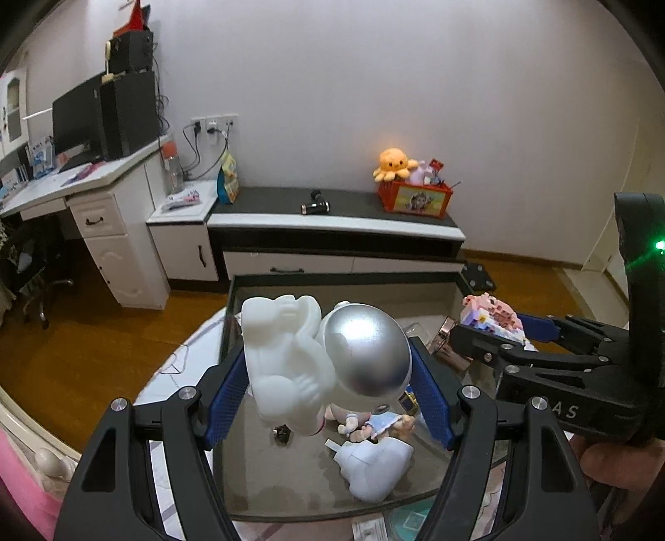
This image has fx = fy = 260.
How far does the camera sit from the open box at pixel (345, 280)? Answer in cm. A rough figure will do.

29

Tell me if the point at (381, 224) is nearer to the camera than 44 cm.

No.

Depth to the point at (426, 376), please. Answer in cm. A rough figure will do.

8

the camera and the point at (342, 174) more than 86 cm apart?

Yes.

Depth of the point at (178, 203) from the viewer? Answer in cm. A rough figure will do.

99

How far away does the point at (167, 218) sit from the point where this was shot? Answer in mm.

933

